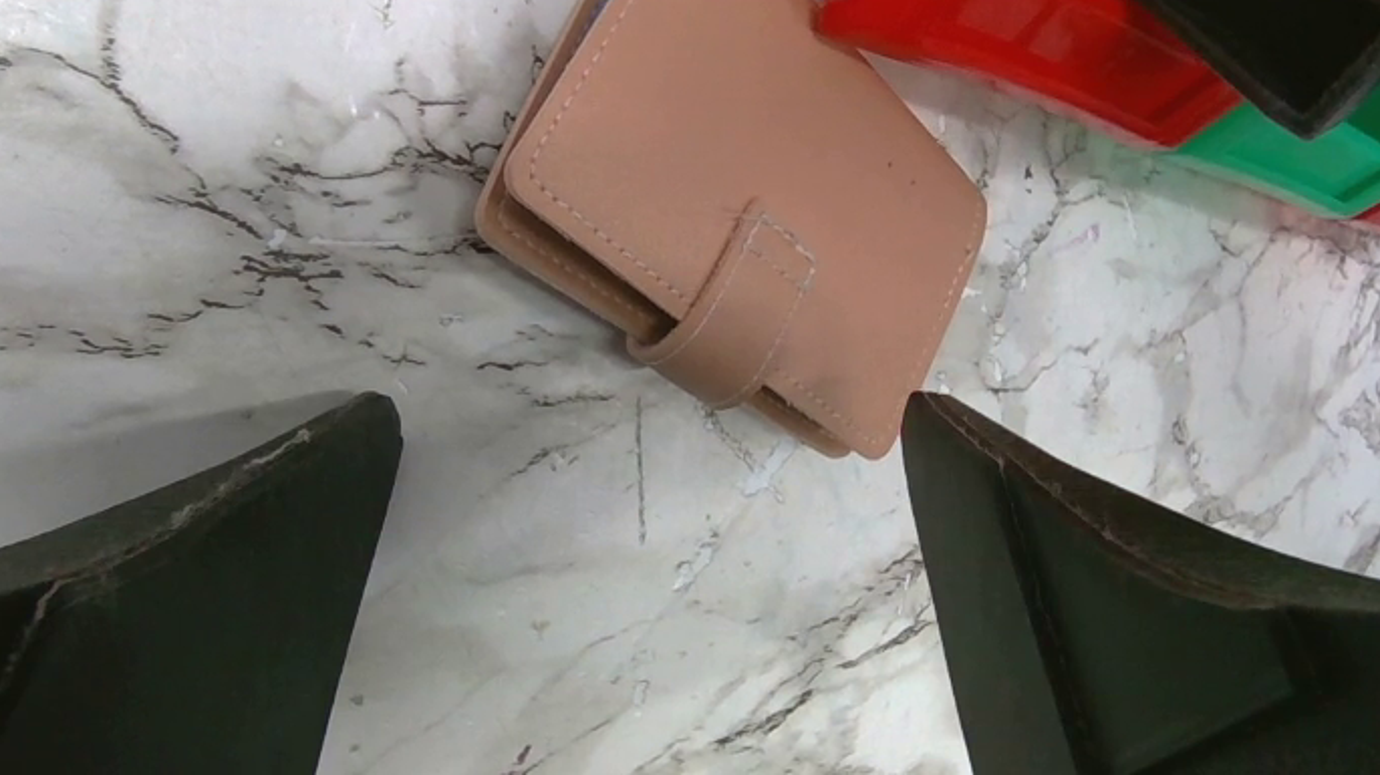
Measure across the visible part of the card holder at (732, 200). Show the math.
Real span ≈ 7.4 cm
Edges: (630, 348), (858, 56)
Span in pixels = √((858 − 630)² + (348 − 56)²) = 370 px
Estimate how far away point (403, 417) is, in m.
0.155
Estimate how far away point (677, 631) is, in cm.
19.7
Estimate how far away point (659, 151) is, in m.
0.148
